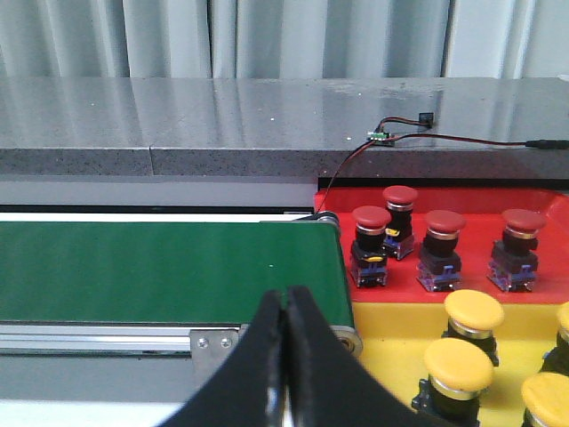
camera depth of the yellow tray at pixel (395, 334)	0.38 m
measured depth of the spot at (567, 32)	1.08 m
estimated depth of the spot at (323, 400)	0.07 m
